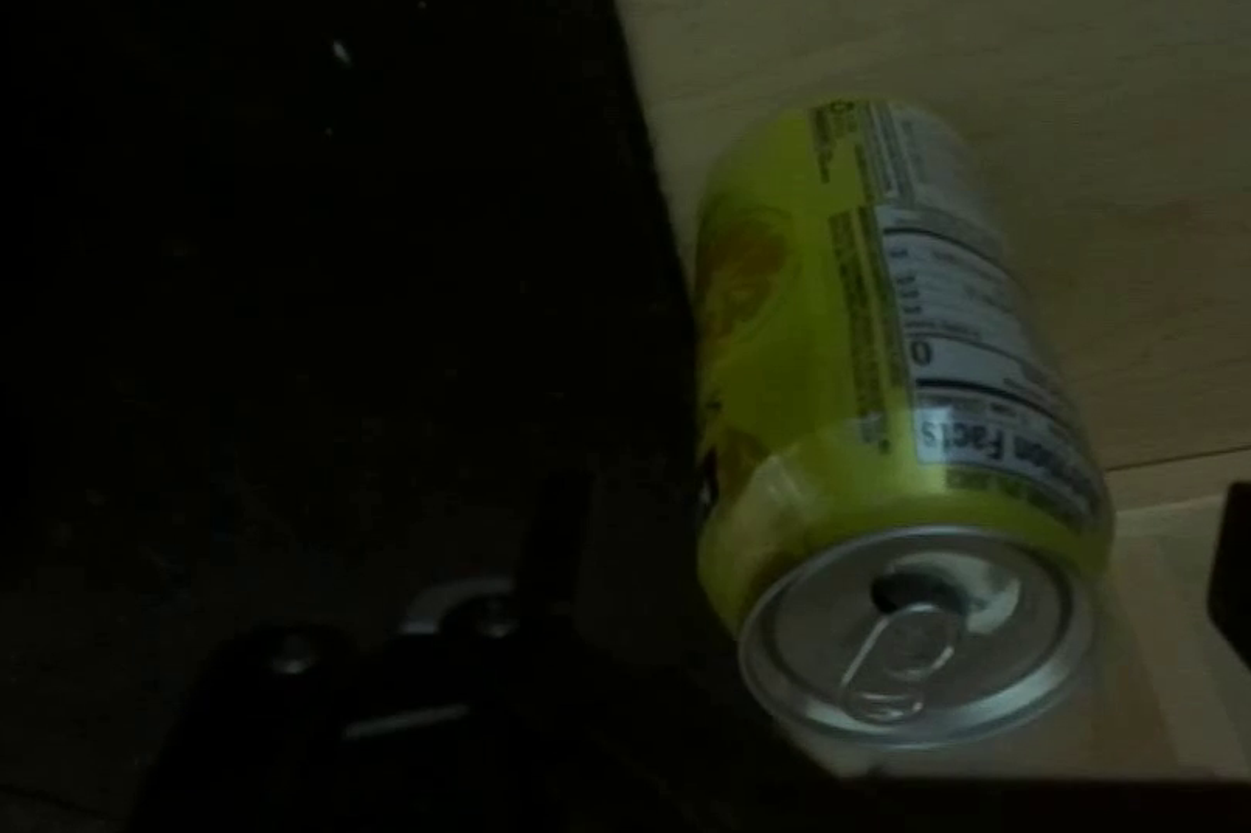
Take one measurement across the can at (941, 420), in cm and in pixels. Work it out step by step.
Real span ≈ 6.0 cm
Endpoints: (699, 424), (1080, 419)
Apparent span = sqrt((1080 - 699)^2 + (424 - 419)^2) = 381 px
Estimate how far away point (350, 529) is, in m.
0.331
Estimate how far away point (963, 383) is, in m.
0.166
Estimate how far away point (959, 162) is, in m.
0.227
